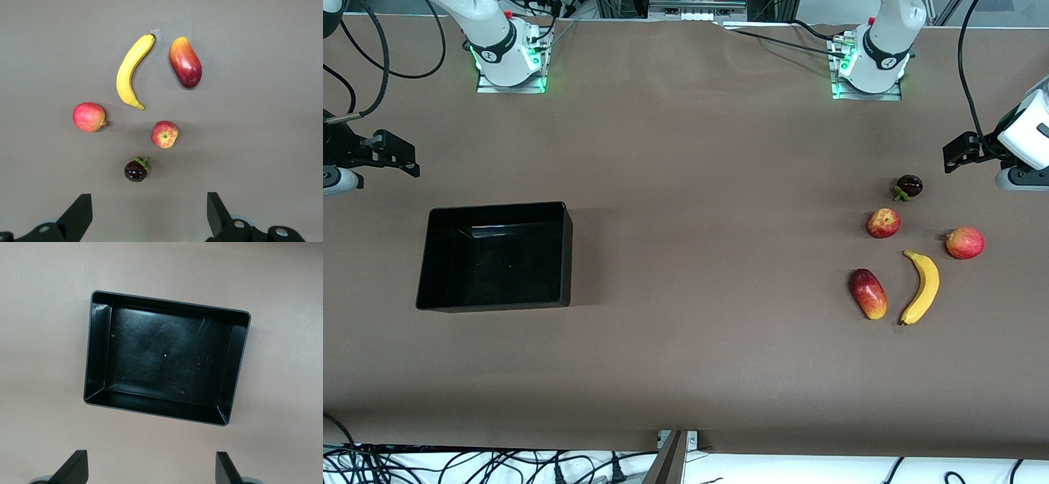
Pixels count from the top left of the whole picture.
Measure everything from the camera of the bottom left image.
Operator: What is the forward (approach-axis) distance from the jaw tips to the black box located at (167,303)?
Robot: 12.7 inches ahead.
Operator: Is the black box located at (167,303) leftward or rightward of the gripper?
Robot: Pretty sure it's right.
